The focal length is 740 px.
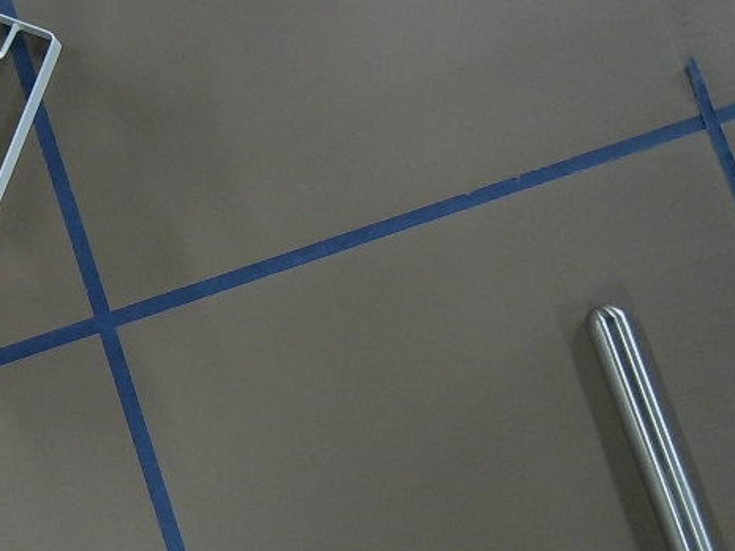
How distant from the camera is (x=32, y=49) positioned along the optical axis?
1.426ft

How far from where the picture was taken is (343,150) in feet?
1.490

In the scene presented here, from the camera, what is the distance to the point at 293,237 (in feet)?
1.466

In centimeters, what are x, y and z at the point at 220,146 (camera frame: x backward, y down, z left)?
(-44.5, -8.0, 9.0)

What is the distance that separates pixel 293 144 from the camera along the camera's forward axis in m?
0.451

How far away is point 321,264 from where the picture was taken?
44.8 cm

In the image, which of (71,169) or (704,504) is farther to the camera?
(704,504)

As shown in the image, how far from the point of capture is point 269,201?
0.446 meters

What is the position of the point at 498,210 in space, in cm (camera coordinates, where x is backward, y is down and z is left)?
(-46.3, -4.0, -8.1)

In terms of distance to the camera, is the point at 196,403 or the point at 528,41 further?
the point at 528,41

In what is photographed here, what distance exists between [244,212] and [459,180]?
0.135m

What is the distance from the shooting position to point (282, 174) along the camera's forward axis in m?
0.449

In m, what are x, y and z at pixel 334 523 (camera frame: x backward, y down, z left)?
(-0.438, 0.146, 0.020)

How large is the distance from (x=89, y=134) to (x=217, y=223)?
9.5 cm

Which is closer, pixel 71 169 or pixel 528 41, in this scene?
pixel 71 169

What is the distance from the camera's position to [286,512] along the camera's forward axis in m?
0.435

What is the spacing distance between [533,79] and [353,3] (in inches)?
4.89

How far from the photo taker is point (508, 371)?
0.457 meters

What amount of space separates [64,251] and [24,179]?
51 millimetres

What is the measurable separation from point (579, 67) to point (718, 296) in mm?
168

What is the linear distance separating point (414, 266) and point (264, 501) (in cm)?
16.6
